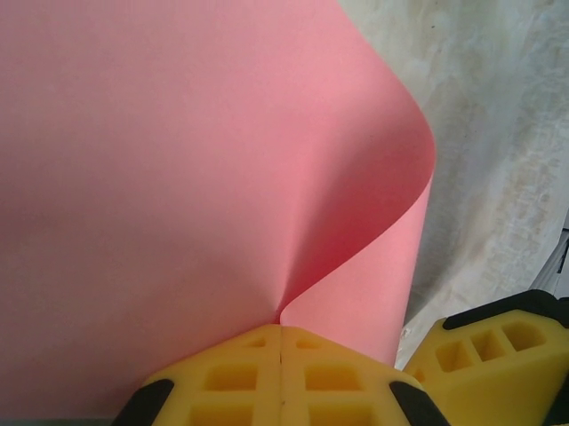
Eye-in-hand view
Input: At what distance from the camera does point 36,183 appear? No need to be exact.
Output: 5 cm.
Input: Point 535,44 vs point 360,130, which is nearer the lens?
Output: Point 360,130.
Input: Measure the straight-line distance from point 535,44 to point 516,243. No need to be exact.
Output: 17 cm.
Input: Now find how far point 36,183 is from point 360,130. No need to be exact.
Output: 8 cm.
